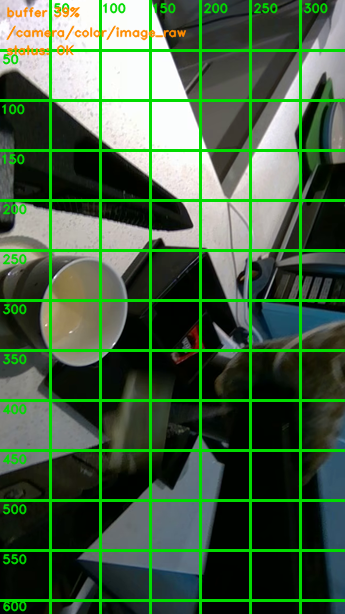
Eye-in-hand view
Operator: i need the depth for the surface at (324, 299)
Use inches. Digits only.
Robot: 27.6
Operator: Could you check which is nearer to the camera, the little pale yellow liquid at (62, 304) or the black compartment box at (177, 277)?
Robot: little pale yellow liquid
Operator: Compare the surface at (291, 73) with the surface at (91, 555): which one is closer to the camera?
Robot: surface at (91, 555)
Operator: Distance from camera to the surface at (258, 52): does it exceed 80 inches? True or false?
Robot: False
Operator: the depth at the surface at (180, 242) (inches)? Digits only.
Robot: 21.4
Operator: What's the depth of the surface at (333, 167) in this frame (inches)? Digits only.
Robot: 36.0
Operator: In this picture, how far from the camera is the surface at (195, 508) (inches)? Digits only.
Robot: 28.4
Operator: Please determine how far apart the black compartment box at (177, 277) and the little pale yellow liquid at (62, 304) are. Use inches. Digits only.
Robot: 5.4
